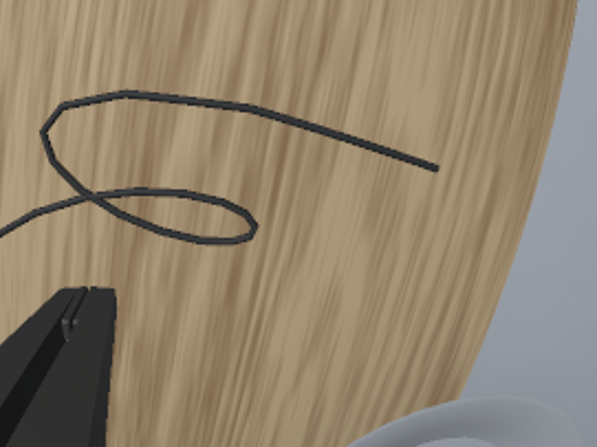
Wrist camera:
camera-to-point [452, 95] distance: 7.3 in.
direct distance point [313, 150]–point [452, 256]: 2.7 in.
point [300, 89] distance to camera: 7.1 in.
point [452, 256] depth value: 8.1 in.
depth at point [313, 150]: 7.3 in.
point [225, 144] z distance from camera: 7.2 in.
